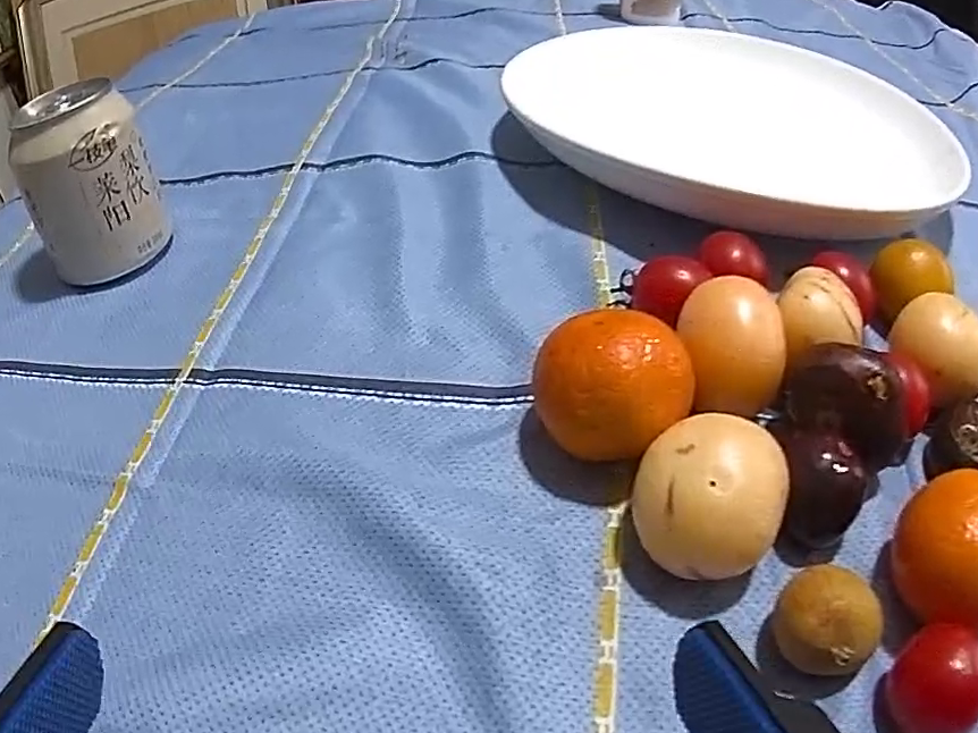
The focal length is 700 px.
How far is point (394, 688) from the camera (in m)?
0.16
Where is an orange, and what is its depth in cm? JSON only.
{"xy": [613, 377], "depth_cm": 17.7}
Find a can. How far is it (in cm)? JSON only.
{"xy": [84, 171], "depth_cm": 27.0}
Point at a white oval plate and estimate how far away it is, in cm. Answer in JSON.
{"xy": [714, 125], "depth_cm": 33.6}
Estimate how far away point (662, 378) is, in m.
0.18
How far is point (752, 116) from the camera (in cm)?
34.0
